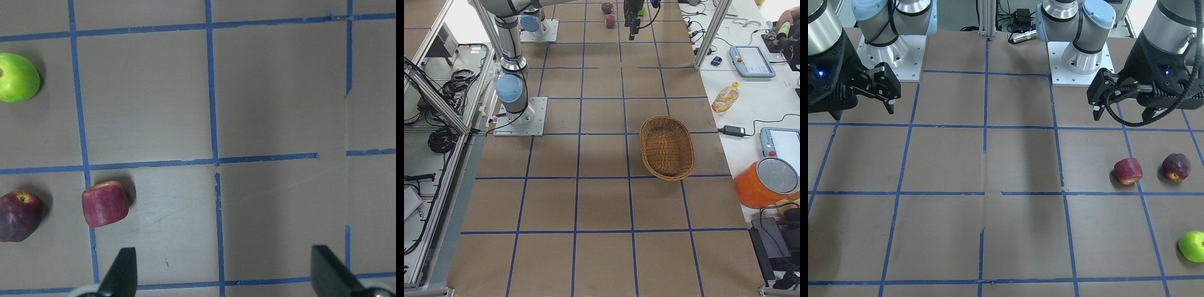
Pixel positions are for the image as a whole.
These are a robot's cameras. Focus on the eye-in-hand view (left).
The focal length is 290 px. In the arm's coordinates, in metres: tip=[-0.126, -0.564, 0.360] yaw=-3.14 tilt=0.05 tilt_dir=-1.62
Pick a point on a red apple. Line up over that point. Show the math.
Red apple: at (106, 203)
Where the gripper would land: (207, 168)
Gap right in the image ≈ -0.168 m
Gap up in the image ≈ -0.047 m
Image right, in the arm's axes = (cos(yaw), sin(yaw)) = (cos(-3.14), sin(-3.14)) = (-1.000, -0.002)
Image up, in the arm's axes = (-sin(yaw), cos(yaw)) = (0.002, -1.000)
Move = gap right × image right + gap up × image up = -0.168 × (-1.000, -0.002) + (-0.047) × (0.002, -1.000) = (0.168, 0.047) m
New position = tip + move = (-0.126, -0.564) + (0.168, 0.047) = (0.042, -0.517) m
Length of the move = √(0.168² + 0.047²) = 0.174 m
Lined up before moving (within 0.02 m)? 0.174 ≥ 0.02, so no
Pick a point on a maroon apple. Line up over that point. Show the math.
Maroon apple: at (20, 214)
Where the gripper would land: (207, 168)
Gap right in the image ≈ -0.315 m
Gap up in the image ≈ -0.065 m
Image right, in the arm's axes = (cos(yaw), sin(yaw)) = (cos(-3.14), sin(-3.14)) = (-1.000, -0.002)
Image up, in the arm's axes = (-sin(yaw), cos(yaw)) = (0.002, -1.000)
Move = gap right × image right + gap up × image up = -0.315 × (-1.000, -0.002) + (-0.065) × (0.002, -1.000) = (0.315, 0.066) m
New position = tip + move = (-0.126, -0.564) + (0.315, 0.066) = (0.189, -0.498) m
Length of the move = √(0.315² + 0.066²) = 0.322 m
Lined up before moving (within 0.02 m)? 0.322 ≥ 0.02, so no
